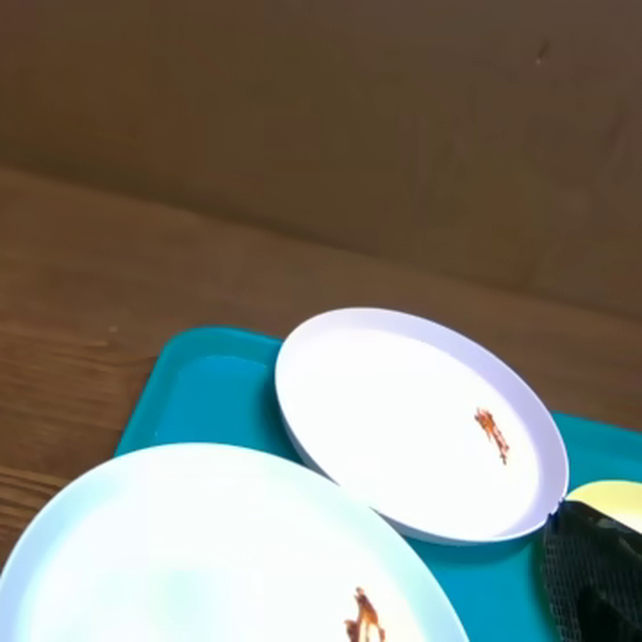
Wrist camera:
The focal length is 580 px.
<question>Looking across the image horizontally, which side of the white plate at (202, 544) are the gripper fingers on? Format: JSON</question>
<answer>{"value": "right"}</answer>
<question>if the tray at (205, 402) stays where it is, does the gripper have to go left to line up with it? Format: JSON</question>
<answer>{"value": true}</answer>
